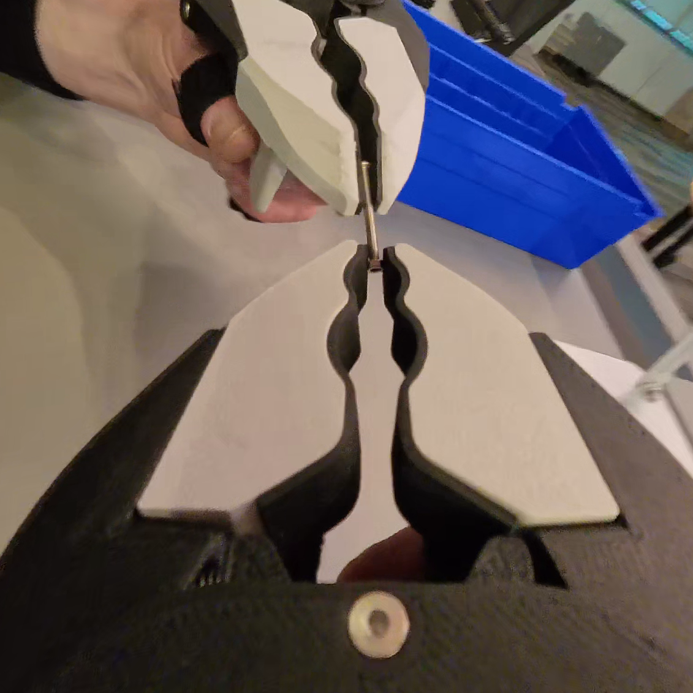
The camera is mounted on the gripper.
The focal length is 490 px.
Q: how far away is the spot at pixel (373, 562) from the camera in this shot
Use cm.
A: 22.9 cm.
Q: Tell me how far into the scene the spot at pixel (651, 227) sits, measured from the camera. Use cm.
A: 316.6 cm.
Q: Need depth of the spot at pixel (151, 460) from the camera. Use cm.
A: 7.6 cm.
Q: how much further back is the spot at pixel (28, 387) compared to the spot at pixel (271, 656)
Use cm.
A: 16.6 cm.
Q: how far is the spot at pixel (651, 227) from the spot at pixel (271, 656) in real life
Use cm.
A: 386.4 cm.
